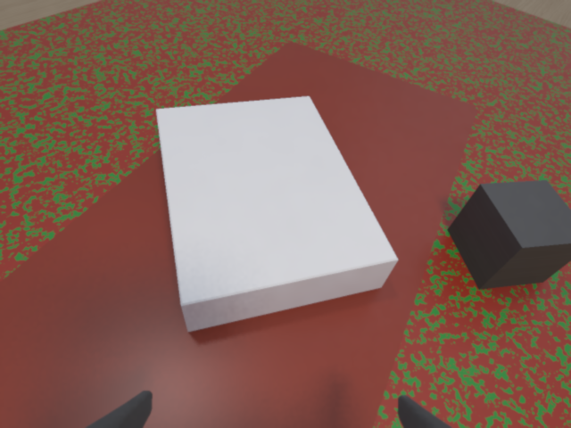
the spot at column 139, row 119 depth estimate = 306 millimetres
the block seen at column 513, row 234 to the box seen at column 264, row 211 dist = 137 millimetres
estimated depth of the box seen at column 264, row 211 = 214 millimetres
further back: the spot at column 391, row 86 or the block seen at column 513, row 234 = the spot at column 391, row 86
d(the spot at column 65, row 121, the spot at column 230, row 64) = 159 millimetres
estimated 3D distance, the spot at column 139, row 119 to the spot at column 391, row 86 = 238 millimetres
